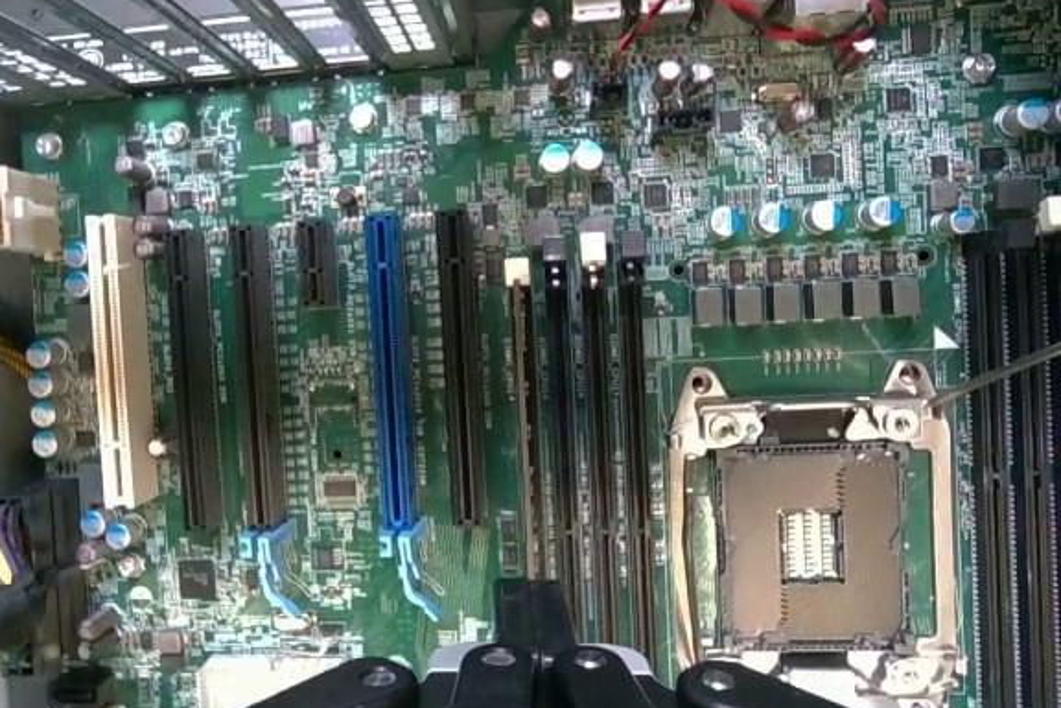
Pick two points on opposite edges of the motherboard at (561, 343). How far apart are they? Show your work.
Real size ≈ 27.6 cm
Endpoints: (65, 345), (1031, 343)
Size in the image = sqrt((1031 - 65)^2 + (345 - 343)^2) = 966 px
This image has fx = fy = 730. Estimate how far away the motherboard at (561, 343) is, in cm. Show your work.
Distance from the camera = focal length * real size / size in the image = 730 * 27.6 / 966 = 20.9 cm
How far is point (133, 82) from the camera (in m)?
0.214
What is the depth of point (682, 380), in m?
0.208
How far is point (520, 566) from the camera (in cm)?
21.4
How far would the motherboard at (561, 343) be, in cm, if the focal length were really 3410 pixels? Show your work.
Distance from the camera = focal length * real size / size in the image = 3410 * 27.6 / 966 = 97.4 cm
